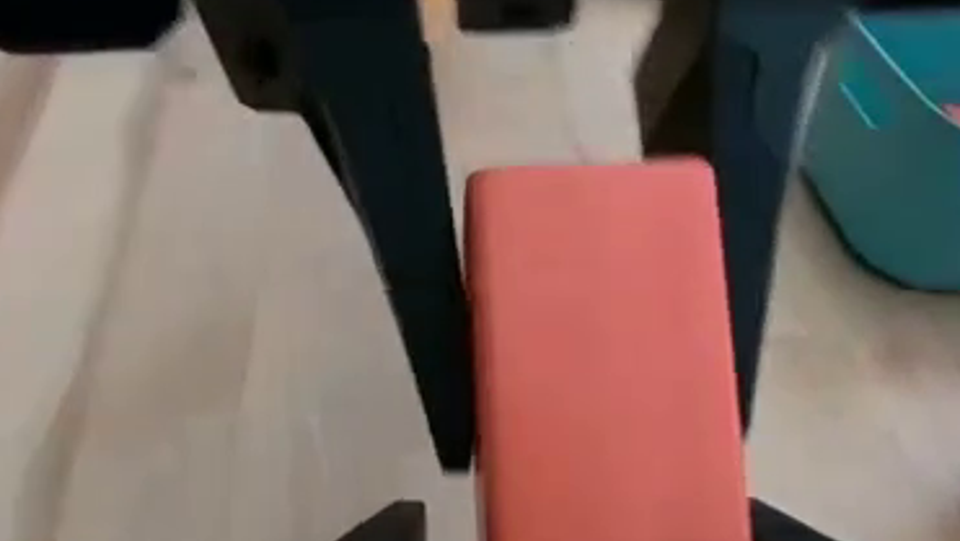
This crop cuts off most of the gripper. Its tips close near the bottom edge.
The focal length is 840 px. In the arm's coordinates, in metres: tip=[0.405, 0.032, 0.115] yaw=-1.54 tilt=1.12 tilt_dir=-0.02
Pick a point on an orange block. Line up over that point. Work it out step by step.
Orange block: pixel (617, 521)
Spot straight below the gripper: (572, 531)
Error right in the image ≈ 0.001 m
Error up in the image ≈ -0.010 m
Image right, in the arm's axes = (cos(yaw), sin(yaw)) = (cos(-1.54), sin(-1.54)) = (0.031, -1.000)
Image up, in the arm's axes = (-sin(yaw), cos(yaw)) = (1.000, 0.031)
Move = error right * image right + error up * image up = 0.001 * (0.031, -1.000) + (-0.010) * (1.000, 0.031) = (-0.010, -0.001) m
New position = tip + move = (0.405, 0.032) + (-0.010, -0.001) = (0.395, 0.031) m
Length of the move = sqrt((-0.010)^2 + (-0.001)^2) = 0.010 m
Lined up already (within 0.02 m)? 0.010 < 0.02, so yes
